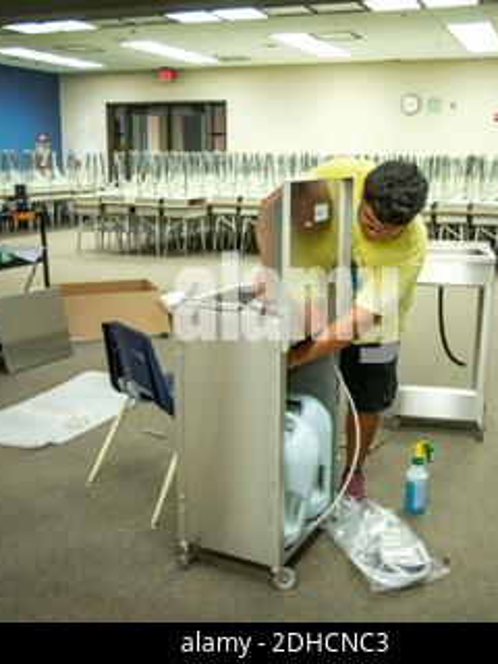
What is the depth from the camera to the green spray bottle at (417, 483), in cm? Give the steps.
Edges: (421, 440), (413, 516)
Physical span across the view ≈ 26.5 cm
Apparent span = √((421 − 413)² + (516 − 440)²) = 76 px
Focal length ≈ 680 px
Depth = focal length × physical span ÷ apparent span = 680 × 26.5 ÷ 76 = 237.1 cm
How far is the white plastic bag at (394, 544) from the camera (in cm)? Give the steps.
Edges: (340, 499), (419, 584)
Physical span across the view ≈ 36.3 cm
Apparent span = √((419 − 340)² + (584 − 499)²) = 116 px
Depth = focal length × physical span ÷ apparent span = 680 × 36.3 ÷ 116 = 212.8 cm
